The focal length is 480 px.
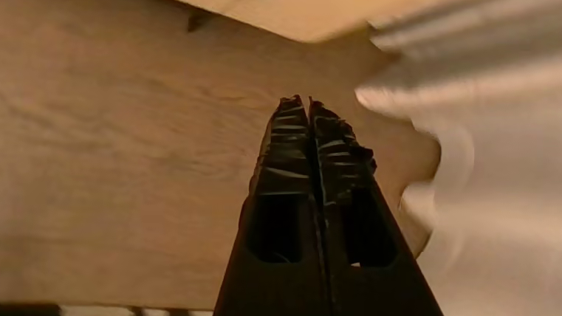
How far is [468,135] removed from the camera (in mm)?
908

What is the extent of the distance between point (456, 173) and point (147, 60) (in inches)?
23.15

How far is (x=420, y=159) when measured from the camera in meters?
0.996

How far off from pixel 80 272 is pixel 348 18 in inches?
20.21

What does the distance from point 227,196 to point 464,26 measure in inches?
18.62

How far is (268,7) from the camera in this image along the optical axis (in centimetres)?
60.6

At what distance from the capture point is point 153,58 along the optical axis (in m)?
0.737

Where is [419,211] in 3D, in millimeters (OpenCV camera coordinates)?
(270, 104, 946)

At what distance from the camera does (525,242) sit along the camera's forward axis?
0.718 metres

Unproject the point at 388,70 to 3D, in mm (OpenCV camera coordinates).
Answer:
(208, -171, 932)

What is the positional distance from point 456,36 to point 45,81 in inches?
25.79

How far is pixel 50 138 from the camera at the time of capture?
26.22 inches

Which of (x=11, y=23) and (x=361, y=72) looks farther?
(x=361, y=72)

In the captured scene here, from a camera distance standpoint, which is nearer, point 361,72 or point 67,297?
point 67,297

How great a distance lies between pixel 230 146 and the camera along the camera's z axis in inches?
31.21

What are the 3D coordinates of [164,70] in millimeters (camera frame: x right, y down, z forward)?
(-186, -139, 745)

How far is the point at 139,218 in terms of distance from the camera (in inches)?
28.43

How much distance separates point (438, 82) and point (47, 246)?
638 millimetres

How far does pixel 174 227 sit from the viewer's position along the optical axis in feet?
2.447

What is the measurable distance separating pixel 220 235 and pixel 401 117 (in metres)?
0.447
